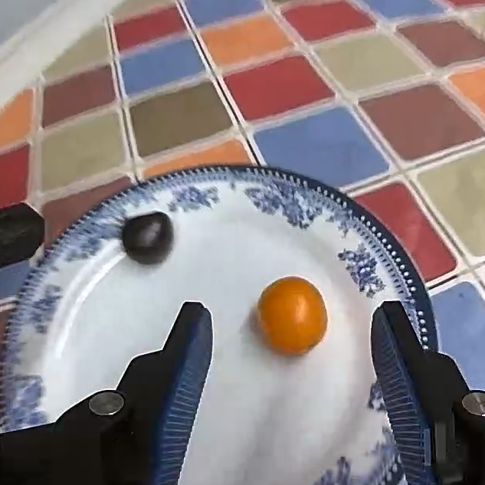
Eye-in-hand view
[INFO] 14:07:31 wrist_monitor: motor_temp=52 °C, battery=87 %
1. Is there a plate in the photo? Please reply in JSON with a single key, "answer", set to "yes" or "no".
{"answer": "yes"}
2. the small orange fruit at 293,316 how wide
Give it in centimetres.
3.1cm.
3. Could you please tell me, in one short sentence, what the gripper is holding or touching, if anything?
The gripper does not appear to be holding or touching anything.
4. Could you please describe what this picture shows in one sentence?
A robot gripper is positioned over a white plate with a blue floral rim, which holds a small round orange item and a small dark round item and sits on a surface of multicoloured tiles.
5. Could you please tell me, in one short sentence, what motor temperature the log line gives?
The log line gives a motor temperature of 52 °C.
